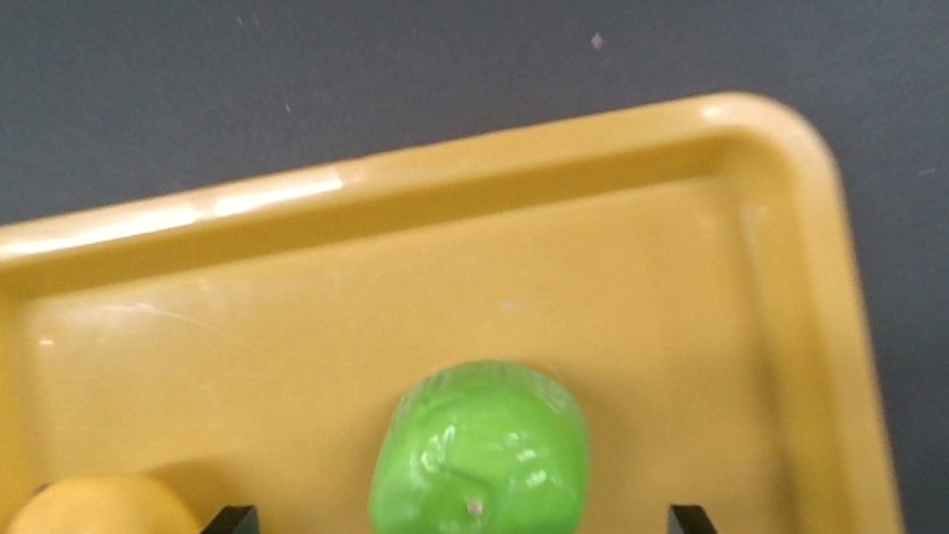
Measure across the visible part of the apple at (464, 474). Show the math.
Actual size ≈ 6.0 cm
Opposite edges: (381, 447), (580, 513)
Size in pixels = √((580 − 381)² + (513 − 447)²) = 210 px
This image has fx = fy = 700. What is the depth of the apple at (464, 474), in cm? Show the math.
Distance from the camera = focal length × actual size ÷ size in pixels = 700 × 6.0 ÷ 210 = 20.0 cm
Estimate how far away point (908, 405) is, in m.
0.257
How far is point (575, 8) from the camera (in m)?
0.261
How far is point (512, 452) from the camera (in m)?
0.191
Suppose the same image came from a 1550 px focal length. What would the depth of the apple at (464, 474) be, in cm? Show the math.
Distance from the camera = focal length × actual size ÷ size in pixels = 1550 × 6.0 ÷ 210 = 44.3 cm
